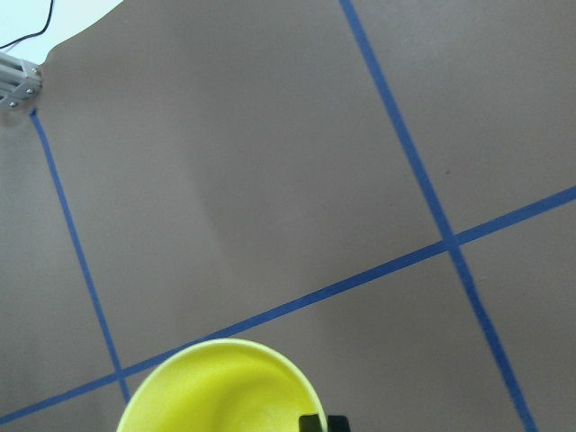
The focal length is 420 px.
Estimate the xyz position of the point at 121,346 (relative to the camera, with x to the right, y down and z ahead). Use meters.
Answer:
(-0.196, 0.156, 0.489)

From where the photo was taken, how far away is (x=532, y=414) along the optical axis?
13.53 inches

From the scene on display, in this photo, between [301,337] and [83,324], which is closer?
[301,337]

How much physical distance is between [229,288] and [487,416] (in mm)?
266

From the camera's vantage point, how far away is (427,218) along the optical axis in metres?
0.374

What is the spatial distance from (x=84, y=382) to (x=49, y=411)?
0.075 metres

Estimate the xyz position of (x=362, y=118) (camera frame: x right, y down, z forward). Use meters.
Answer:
(0.070, -0.091, 0.394)

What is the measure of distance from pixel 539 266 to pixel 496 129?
0.396 feet

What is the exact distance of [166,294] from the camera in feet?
1.537

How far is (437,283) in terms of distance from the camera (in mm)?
370

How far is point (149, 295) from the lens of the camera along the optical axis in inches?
18.78

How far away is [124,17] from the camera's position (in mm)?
492

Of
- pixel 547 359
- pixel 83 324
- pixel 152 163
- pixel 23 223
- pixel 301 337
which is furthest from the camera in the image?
pixel 23 223

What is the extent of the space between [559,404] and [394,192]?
0.220 m

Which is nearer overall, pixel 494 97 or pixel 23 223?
pixel 494 97

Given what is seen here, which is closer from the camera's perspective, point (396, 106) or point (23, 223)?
point (396, 106)

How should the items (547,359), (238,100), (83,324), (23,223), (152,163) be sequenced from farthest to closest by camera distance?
(23,223)
(83,324)
(152,163)
(238,100)
(547,359)

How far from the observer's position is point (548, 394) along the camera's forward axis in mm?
340

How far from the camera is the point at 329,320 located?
40.3cm

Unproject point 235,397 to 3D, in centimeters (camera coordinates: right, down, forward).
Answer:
(-2.8, 9.5, 21.6)

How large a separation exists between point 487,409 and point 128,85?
0.500 m

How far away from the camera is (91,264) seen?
1.664 ft

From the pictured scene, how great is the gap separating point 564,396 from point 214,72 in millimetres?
444
